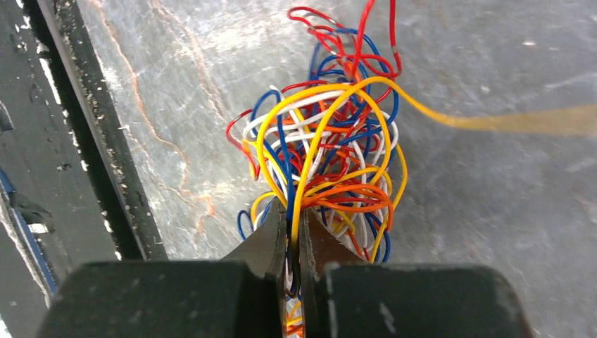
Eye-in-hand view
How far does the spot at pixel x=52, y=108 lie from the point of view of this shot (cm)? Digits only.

18.3

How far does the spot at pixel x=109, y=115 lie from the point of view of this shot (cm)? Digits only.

18.4

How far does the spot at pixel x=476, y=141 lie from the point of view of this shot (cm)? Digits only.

15.3

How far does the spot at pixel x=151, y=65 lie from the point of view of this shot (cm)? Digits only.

16.9

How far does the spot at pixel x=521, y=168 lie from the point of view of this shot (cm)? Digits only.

15.3

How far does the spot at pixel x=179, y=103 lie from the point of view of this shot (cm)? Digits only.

17.2

